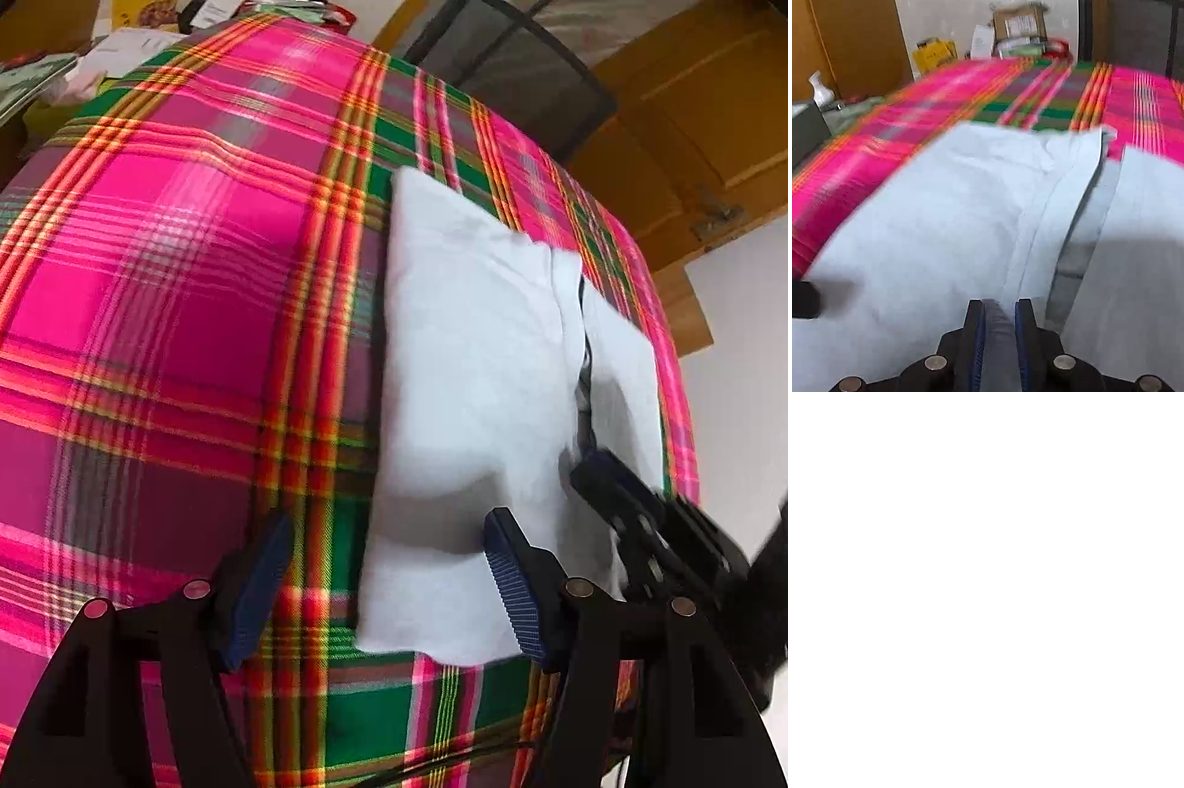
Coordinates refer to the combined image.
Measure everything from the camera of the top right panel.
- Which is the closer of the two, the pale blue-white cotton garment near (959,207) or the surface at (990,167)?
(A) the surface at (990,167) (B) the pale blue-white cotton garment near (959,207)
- B
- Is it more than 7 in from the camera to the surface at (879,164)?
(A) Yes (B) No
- A
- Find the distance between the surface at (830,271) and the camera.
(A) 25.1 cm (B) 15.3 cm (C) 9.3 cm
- B
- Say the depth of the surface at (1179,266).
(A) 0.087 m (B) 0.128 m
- B
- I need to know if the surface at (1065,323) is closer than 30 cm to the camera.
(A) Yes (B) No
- A
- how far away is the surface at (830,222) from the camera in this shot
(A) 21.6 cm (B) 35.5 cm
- A
